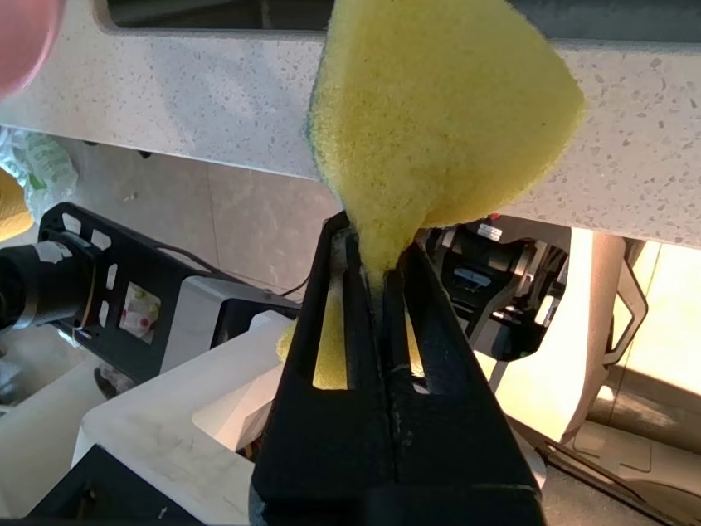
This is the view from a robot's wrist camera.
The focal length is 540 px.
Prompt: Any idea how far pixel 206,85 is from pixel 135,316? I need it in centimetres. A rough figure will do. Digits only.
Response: 28

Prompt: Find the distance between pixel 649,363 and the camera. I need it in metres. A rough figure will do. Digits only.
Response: 1.20

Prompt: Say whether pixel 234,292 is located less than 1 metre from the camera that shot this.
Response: Yes

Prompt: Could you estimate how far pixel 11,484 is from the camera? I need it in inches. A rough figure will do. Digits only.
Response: 58

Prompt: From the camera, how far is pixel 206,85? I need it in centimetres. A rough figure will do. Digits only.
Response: 41

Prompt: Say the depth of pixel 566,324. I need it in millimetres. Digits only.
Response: 1020

